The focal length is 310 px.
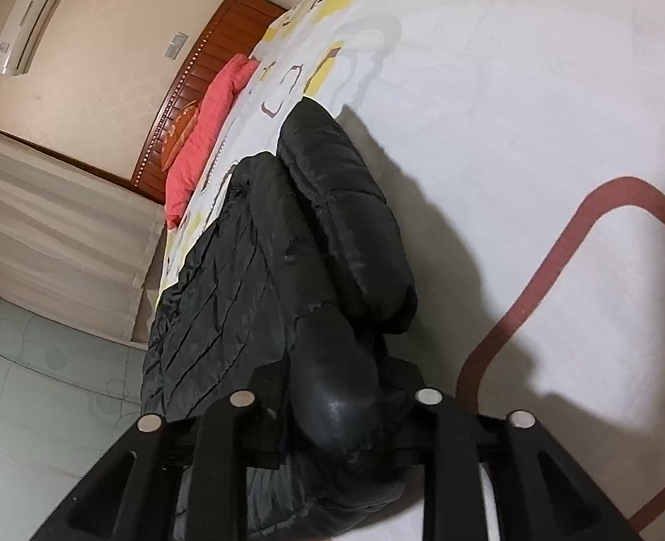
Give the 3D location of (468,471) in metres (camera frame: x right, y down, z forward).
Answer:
(0.028, 0.042, 0.050)

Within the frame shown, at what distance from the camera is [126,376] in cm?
188.9

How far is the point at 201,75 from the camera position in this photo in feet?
4.335

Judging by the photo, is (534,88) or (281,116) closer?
(534,88)

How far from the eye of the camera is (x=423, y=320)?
126 millimetres

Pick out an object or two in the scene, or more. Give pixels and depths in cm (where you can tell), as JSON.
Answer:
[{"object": "coral-red pillow", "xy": [208, 133], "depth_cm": 111.8}, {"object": "jacket", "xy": [280, 266]}, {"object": "air conditioner", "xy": [33, 16]}]

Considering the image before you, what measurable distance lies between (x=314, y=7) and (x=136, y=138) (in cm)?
135.3

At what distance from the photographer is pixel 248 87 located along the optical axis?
94.2 centimetres

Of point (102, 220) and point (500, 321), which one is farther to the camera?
point (102, 220)

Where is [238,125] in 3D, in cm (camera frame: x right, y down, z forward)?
(-26.4, -40.4, 77.5)

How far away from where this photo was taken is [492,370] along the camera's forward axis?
93 mm

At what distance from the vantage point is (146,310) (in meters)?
2.018

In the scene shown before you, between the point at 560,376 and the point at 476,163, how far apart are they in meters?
0.099

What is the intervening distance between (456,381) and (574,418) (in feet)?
0.157

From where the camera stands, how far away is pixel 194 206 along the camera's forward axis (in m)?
0.983

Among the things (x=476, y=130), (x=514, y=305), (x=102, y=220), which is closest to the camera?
(x=514, y=305)

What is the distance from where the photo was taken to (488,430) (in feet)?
0.223
